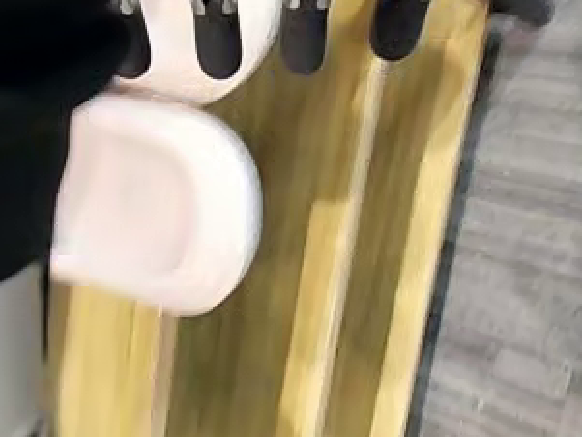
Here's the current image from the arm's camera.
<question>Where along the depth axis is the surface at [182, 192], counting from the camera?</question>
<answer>Roughly 23.7 cm.</answer>
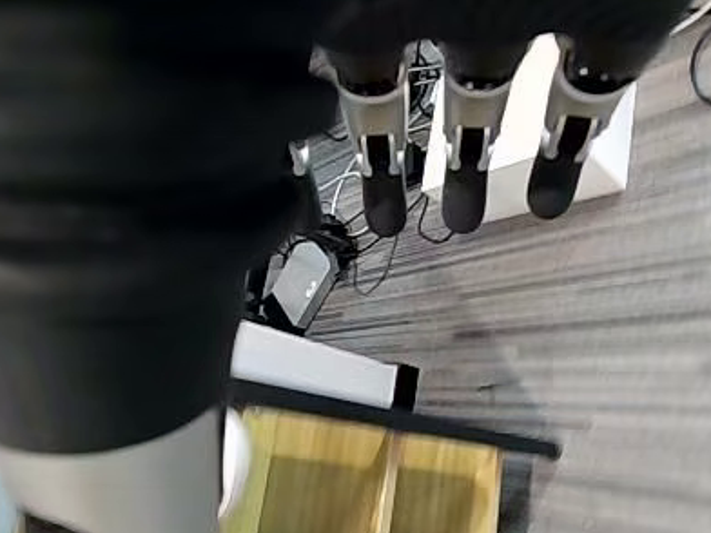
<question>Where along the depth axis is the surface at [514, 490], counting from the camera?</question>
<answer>Roughly 71.3 cm.</answer>
